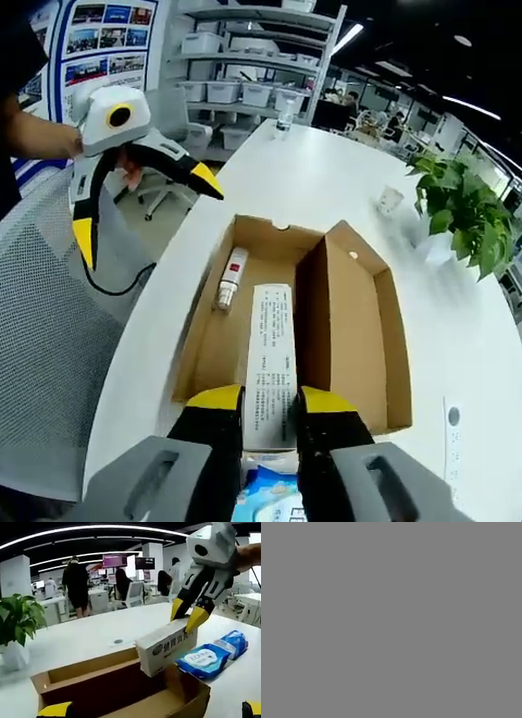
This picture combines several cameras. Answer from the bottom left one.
camera-to-blue packet near (214, 654) distance: 41 centimeters
distance from camera to pixel (116, 712): 29 centimeters
distance from camera to pixel (135, 559): 385 centimeters
real distance the blue packet near (214, 654) to pixel (232, 595): 448 centimeters
depth of pixel (70, 686): 26 centimeters
pixel (55, 638) range from camera: 79 centimeters
